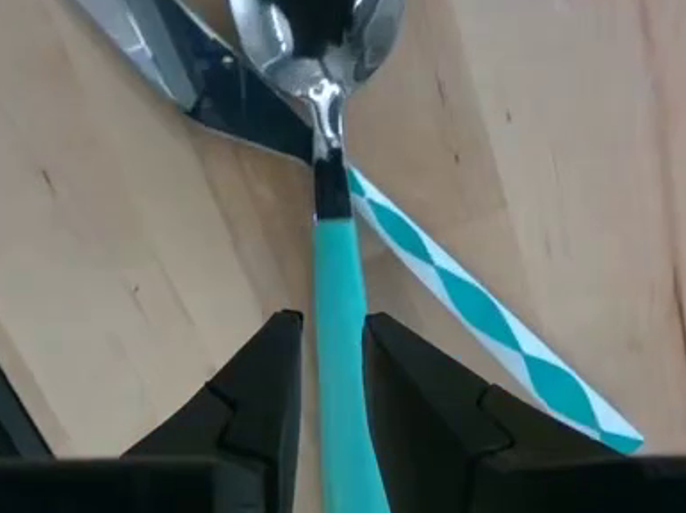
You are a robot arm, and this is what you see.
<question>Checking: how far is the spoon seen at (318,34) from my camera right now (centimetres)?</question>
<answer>11.9</answer>
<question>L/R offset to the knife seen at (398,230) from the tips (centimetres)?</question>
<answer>1.6 to the right</answer>
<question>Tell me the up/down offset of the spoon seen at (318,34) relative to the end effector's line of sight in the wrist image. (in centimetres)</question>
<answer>5.4 up</answer>
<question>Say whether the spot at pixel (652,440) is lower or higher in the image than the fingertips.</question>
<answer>lower</answer>
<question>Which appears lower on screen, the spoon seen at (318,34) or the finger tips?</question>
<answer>the finger tips</answer>
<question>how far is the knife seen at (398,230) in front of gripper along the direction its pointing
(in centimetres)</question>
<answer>3.9</answer>
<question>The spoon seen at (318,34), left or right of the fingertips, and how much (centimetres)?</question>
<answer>0.5 to the left</answer>
